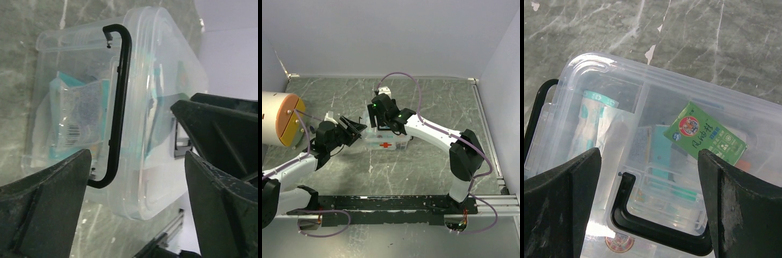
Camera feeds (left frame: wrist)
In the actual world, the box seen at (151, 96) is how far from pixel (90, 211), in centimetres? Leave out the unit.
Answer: 22.7
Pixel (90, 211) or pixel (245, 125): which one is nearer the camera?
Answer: pixel (245, 125)
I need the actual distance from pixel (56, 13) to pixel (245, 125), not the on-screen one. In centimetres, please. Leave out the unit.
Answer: 22.2
